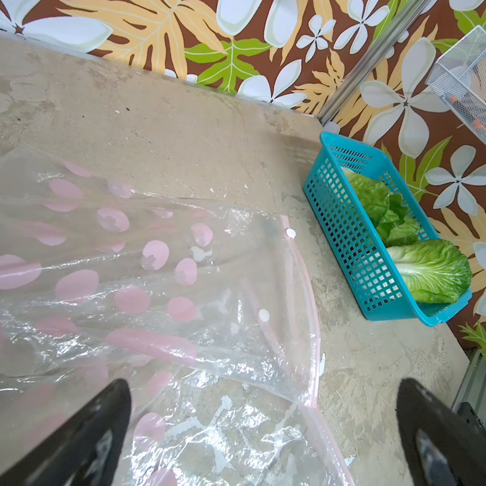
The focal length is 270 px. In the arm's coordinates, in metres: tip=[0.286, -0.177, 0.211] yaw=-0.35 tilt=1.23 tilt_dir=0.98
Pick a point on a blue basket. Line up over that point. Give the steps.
Blue basket: pixel (381, 292)
Going straight down, the gripper lands at: (136, 444)
Offset right in the picture ≈ 0.303 m
Offset up in the picture ≈ 0.193 m
Picture right, in the arm's axes = (cos(yaw), sin(yaw)) = (cos(-0.35), sin(-0.35)) = (0.939, -0.343)
Picture up, in the arm's axes = (-sin(yaw), cos(yaw)) = (0.343, 0.939)
Move = offset right · picture right + offset up · picture up = 0.303 · (0.939, -0.343) + 0.193 · (0.343, 0.939) = (0.351, 0.077) m
Target = tip + move = (0.286, -0.177) + (0.351, 0.077) = (0.637, -0.100) m
Length of the move = √(0.351² + 0.077²) = 0.359 m
Lined up before the move (within 0.02 m)? 0.359 ≥ 0.02, so no
